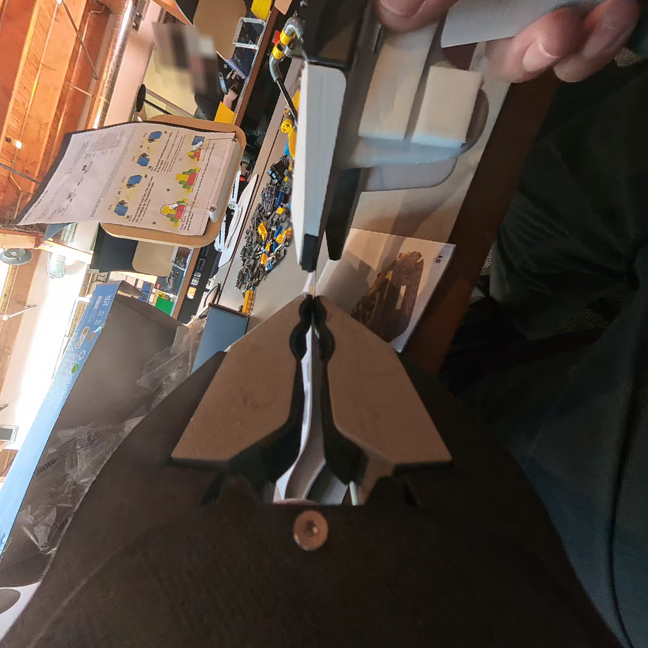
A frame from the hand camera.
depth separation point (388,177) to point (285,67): 1863 mm
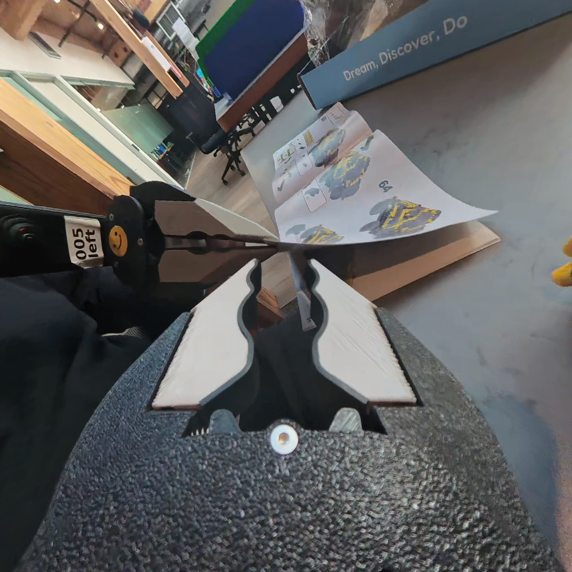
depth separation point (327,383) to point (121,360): 146 mm
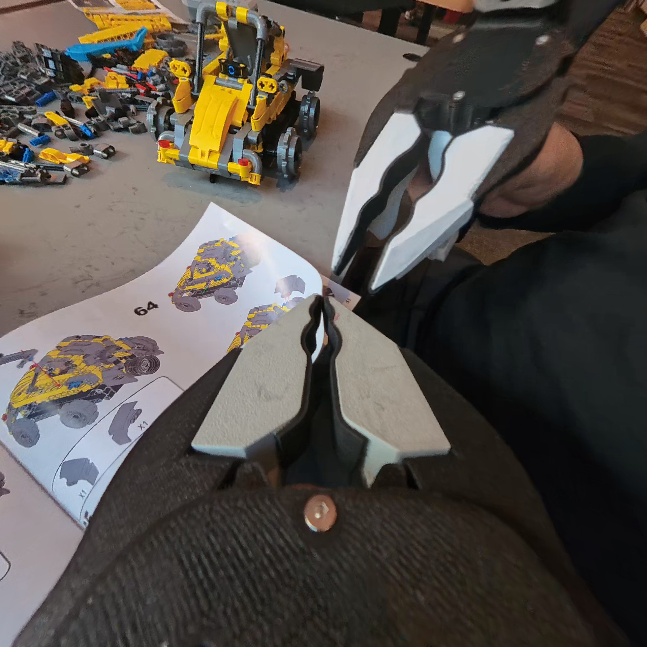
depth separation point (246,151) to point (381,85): 175 mm
